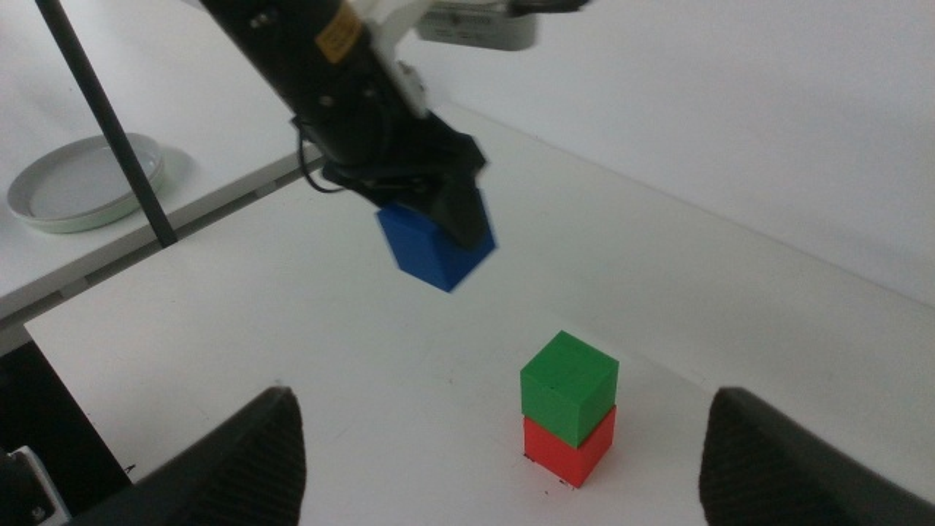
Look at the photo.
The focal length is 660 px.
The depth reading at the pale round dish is 32.3 inches.
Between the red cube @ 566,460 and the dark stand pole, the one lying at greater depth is the dark stand pole.
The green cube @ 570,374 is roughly 2.6 inches across.
